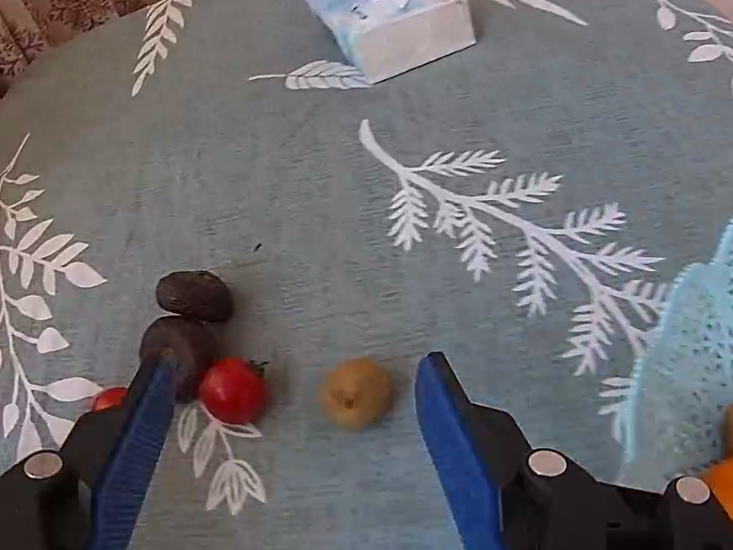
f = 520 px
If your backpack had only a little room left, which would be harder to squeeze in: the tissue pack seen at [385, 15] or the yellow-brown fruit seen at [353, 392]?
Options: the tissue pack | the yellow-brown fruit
the tissue pack
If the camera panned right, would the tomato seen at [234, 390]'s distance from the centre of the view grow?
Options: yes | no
yes
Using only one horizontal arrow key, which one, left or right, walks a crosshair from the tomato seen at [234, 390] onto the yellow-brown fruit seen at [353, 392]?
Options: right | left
right
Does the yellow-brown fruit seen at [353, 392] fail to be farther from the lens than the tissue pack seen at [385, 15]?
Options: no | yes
yes
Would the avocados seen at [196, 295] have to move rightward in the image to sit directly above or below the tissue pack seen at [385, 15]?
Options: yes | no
yes
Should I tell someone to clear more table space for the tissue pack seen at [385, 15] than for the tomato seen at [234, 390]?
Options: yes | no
yes
